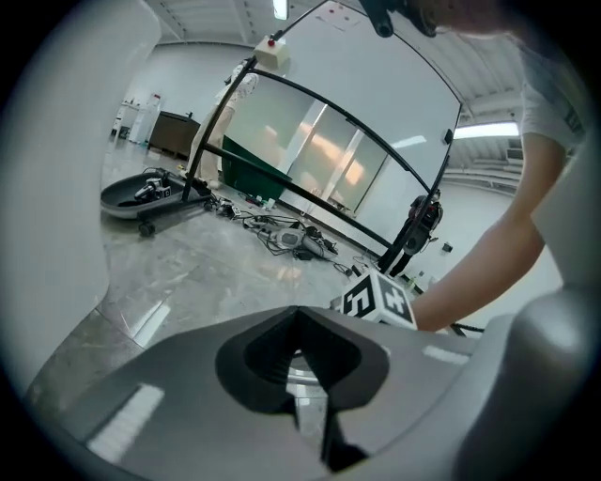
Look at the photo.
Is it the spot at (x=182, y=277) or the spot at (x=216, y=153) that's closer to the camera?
the spot at (x=182, y=277)
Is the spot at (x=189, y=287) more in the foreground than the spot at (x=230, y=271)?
yes
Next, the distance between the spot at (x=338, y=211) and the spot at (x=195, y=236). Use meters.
0.690 m
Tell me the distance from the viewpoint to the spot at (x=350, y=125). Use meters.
2.186 m
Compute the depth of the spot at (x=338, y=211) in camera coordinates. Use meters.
0.669 m
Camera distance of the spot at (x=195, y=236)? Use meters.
0.576 m
